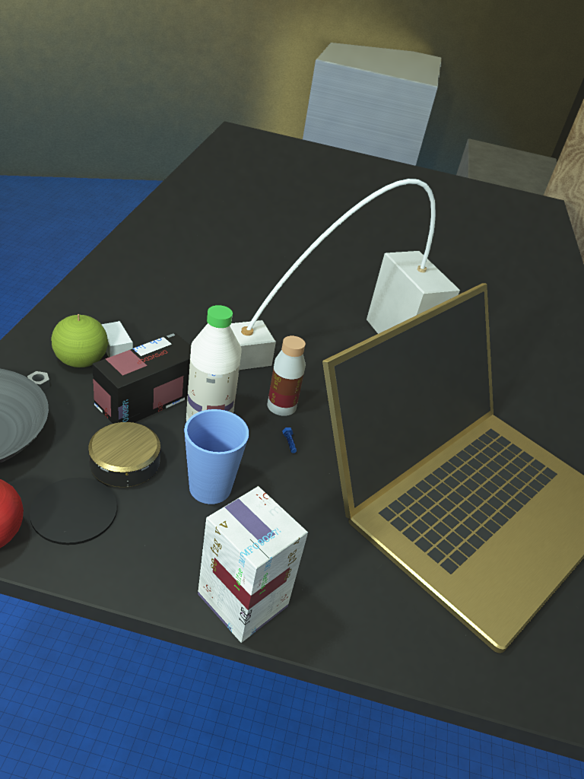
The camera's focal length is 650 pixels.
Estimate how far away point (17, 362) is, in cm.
92.7
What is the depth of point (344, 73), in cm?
296.2
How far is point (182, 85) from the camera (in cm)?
319.8
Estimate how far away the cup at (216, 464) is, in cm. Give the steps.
True span: about 11.3 cm
Edges: (216, 409), (216, 503)
Span in pixels = 503 - 409 = 94 px
Depth = focal length * true span / span in pixels = 650 * 11.3 / 94 = 78.1 cm
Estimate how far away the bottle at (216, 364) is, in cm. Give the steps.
True span: about 6.1 cm
Edges: (190, 362), (239, 366)
Span in pixels = sqrt((239 - 190)^2 + (366 - 362)^2) = 49 px
Depth = focal length * true span / span in pixels = 650 * 6.1 / 49 = 80.9 cm
